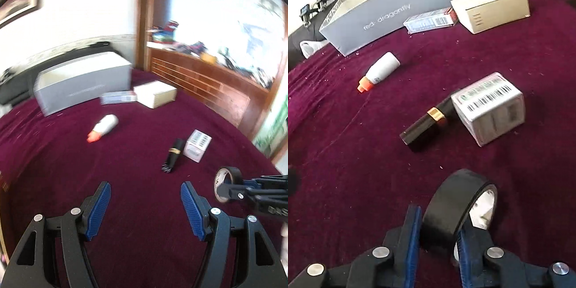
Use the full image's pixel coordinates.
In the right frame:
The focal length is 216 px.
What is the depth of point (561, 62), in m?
0.186
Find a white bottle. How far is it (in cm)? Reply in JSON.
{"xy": [381, 70], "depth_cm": 27.9}
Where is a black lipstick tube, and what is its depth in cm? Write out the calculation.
Pixel: (428, 126)
Edge pixels: (423, 115), (437, 132)
Apparent span = sqrt((437 - 423)^2 + (132 - 115)^2) = 22 px
Physical span: about 2.0 cm
Depth = focal length * physical span / apparent span = 216 * 2.0 / 22 = 19.6 cm
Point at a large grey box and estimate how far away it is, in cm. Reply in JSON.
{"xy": [391, 5], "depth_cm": 33.0}
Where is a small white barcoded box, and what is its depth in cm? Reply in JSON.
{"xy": [489, 106], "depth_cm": 14.9}
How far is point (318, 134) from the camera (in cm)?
29.8
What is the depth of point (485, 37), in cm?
25.8
